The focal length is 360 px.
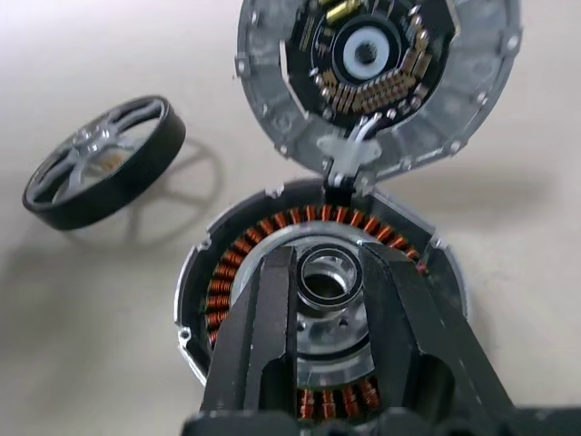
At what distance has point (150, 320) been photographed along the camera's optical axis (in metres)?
0.145

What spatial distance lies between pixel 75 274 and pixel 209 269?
73mm

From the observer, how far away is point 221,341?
0.065m

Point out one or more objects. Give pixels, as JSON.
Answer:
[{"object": "small ring", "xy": [327, 292]}]

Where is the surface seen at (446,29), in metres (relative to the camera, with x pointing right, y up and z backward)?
(0.052, 0.061, -0.115)

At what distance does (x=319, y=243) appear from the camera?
0.429 feet

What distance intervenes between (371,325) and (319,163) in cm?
7.1

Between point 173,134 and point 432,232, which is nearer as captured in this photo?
point 432,232

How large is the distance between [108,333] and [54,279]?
44 millimetres

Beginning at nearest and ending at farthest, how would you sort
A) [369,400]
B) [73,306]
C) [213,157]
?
[369,400] → [73,306] → [213,157]

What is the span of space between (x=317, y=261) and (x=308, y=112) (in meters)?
0.056

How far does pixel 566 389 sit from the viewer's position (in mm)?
115

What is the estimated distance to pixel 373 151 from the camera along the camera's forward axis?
132mm

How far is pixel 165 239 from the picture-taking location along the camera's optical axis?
17.0cm

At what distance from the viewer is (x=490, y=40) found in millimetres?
112

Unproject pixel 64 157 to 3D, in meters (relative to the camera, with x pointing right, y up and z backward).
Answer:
(-0.112, 0.030, -0.180)

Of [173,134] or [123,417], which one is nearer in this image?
[123,417]

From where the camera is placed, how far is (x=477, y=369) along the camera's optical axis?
6.0cm
